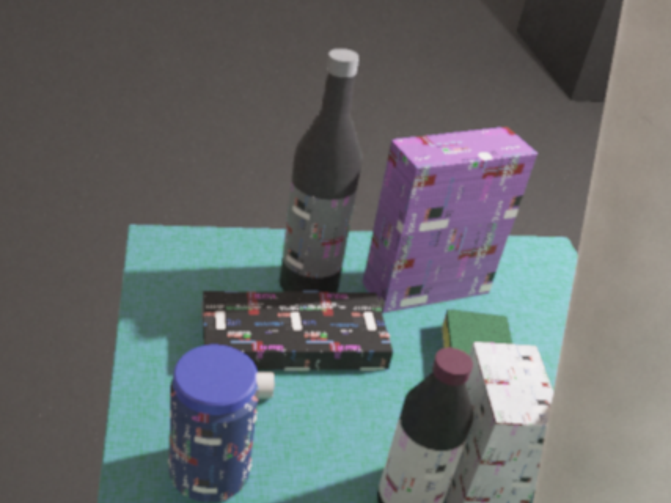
pixel (393, 456) vs the box seen at (445, 216), which is further away
Options: pixel (393, 456) | the box seen at (445, 216)
the box seen at (445, 216)
pixel (186, 343) vs the bottle seen at (428, 442), which is further away
Options: pixel (186, 343) | the bottle seen at (428, 442)
pixel (186, 343)
pixel (313, 234) vs pixel (448, 363), which is further away
Options: pixel (313, 234) | pixel (448, 363)
pixel (313, 234)
Checking: how far is the bottle seen at (428, 442) from the box seen at (445, 216)?
Options: 0.637 m | 0.321 m | 1.261 m
0.321 m
Estimate depth: pixel (472, 266).
Options: 2.006 m | 0.980 m
0.980 m
